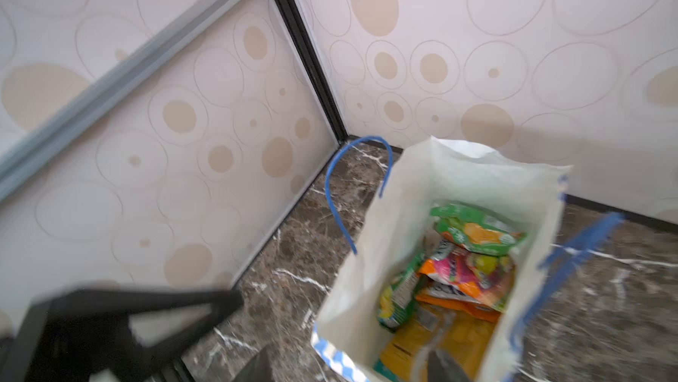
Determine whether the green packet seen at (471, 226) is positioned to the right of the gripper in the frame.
Yes.

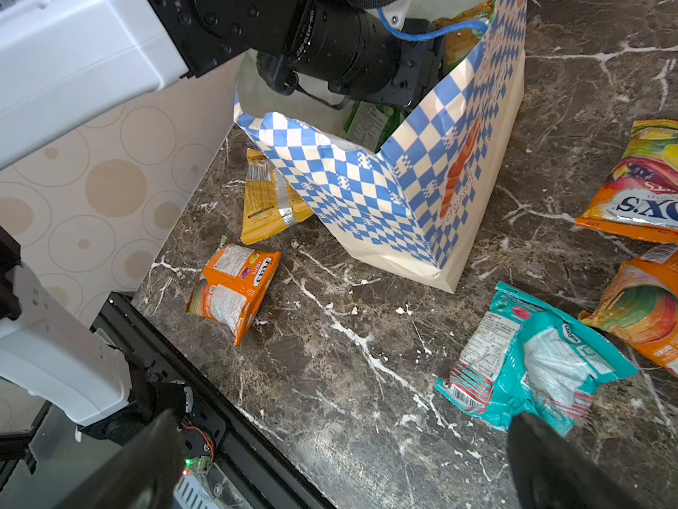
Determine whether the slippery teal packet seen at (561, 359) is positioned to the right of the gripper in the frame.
Yes.

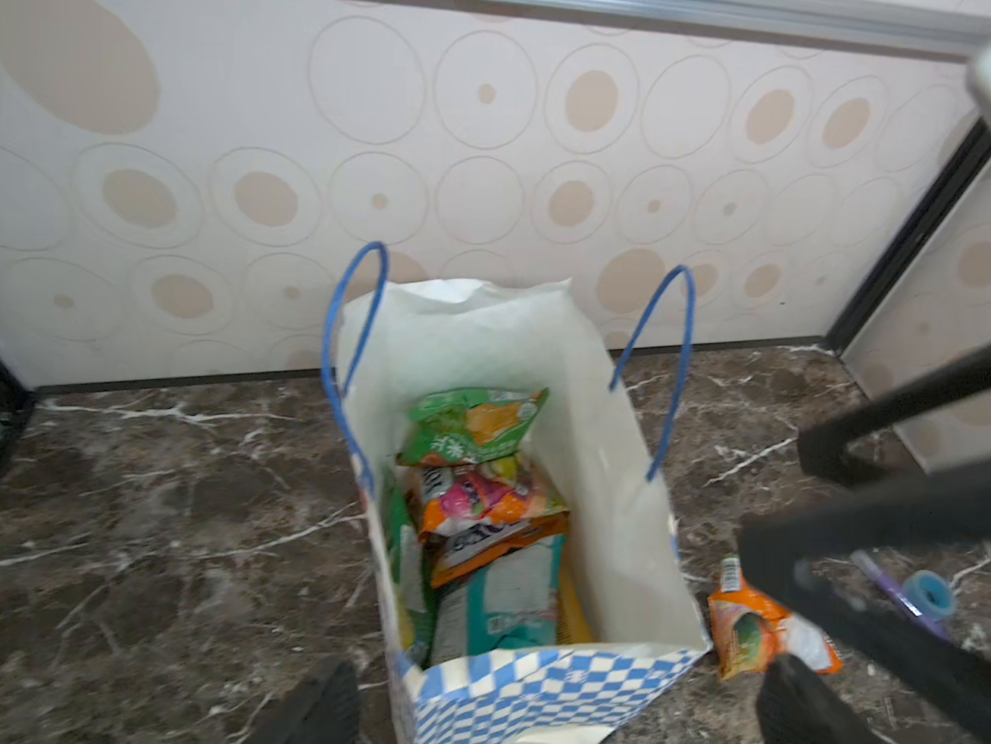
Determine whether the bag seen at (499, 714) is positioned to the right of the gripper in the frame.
No.

